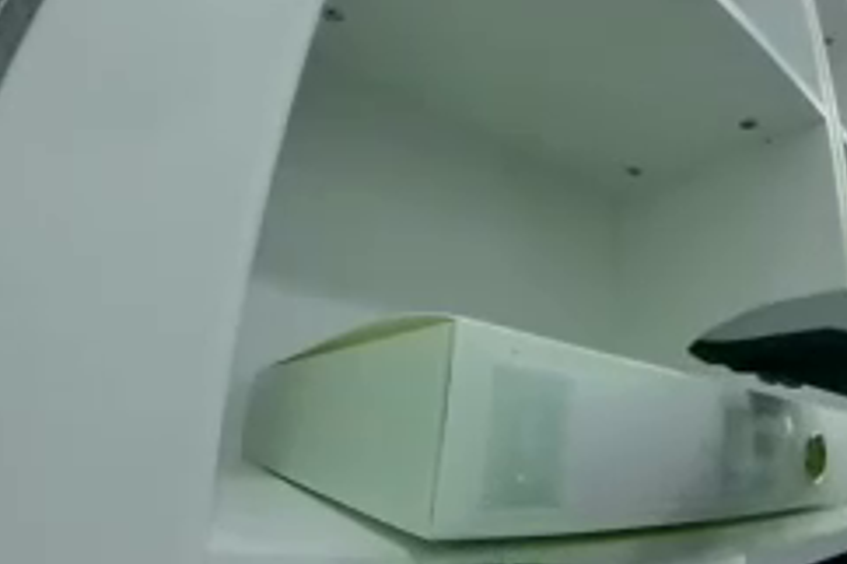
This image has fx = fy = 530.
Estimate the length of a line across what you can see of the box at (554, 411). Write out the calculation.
Physical size: about 5.9 cm
Endpoints: (554, 341), (554, 537)
Size in pixels = 537 - 341 = 196 px
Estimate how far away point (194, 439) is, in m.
0.091
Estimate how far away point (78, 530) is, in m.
0.075
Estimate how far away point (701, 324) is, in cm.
44.9
